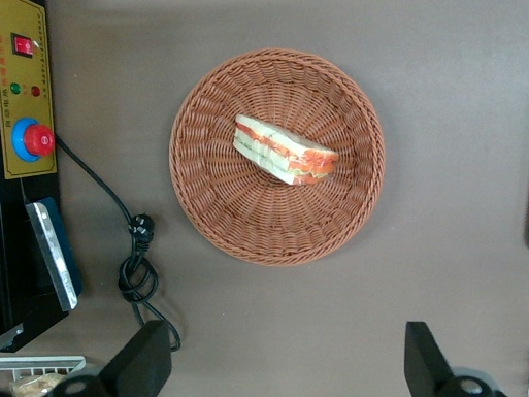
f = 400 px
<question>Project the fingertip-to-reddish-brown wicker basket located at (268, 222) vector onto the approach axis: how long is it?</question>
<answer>around 0.432 meters</answer>
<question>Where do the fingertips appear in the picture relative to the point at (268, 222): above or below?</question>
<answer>below</answer>
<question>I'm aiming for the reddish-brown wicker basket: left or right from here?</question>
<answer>left</answer>
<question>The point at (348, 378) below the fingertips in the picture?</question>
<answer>yes</answer>
